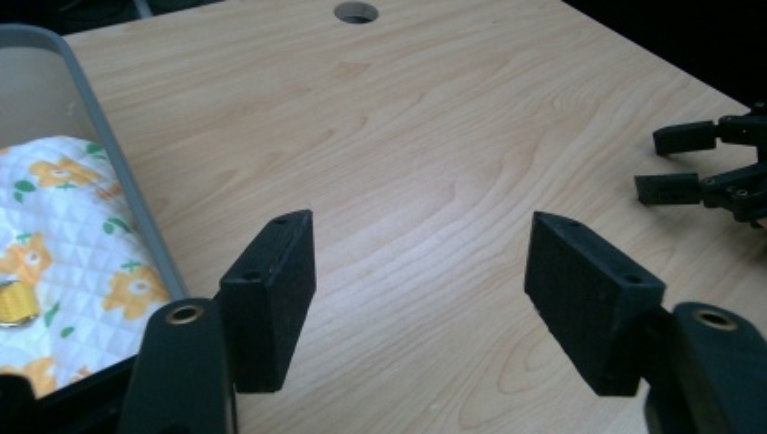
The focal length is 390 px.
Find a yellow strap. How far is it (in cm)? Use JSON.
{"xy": [20, 310], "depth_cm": 19.3}
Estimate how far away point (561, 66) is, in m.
0.41
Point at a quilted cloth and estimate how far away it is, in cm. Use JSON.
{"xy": [73, 250], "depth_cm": 20.1}
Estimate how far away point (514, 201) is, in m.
0.29
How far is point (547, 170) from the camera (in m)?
0.32
